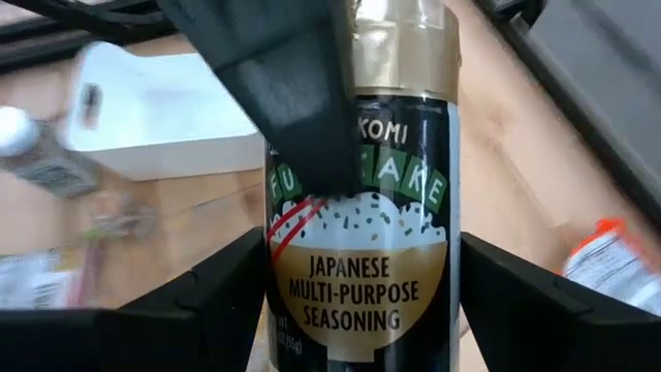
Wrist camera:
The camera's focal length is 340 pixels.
(1) What's the depth to the point at (x=474, y=45) in centimeters?
Solution: 47.0 centimetres
(2) distance camera the seasoning jar @ (x=360, y=257)
Measure in centimeters.
Solution: 7.6 centimetres
(3) What is the depth value of the point at (x=523, y=200) in centimeters?
Solution: 37.4 centimetres
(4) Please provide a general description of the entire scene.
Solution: A dark gripper surrounds a black-labelled seasoning container with a gold-coloured top in the foreground. Behind it is a blurred, light brown surface holding a white tray-like object, a small bottle with a white cap and several other items. A dark object runs along the upper right, and a red-and-white item lies near the right edge.
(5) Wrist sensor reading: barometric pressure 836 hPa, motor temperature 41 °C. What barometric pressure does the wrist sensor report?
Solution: 836 hPa
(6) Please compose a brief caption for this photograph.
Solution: A robotic or hand-held gripper is positioned around a seasoning container above a cluttered, light brown surface.
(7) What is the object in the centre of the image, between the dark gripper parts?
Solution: A jar of Japanese multi-purpose seasoning
(8) Where along the depth axis is the point at (x=315, y=98), counting from the camera in centimeters?
Solution: 6.6 centimetres
